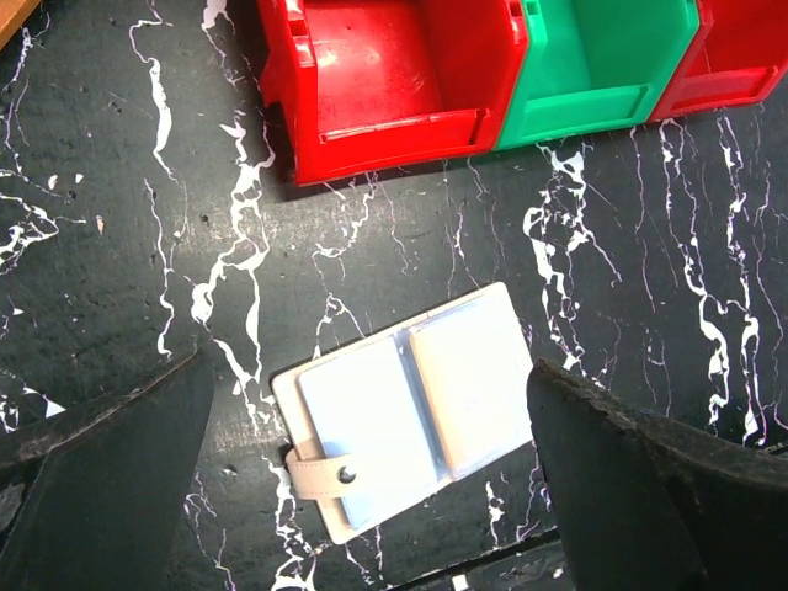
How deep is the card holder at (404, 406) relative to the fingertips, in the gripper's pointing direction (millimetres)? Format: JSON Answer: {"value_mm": 69}
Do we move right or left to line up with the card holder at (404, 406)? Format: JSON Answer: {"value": "right"}
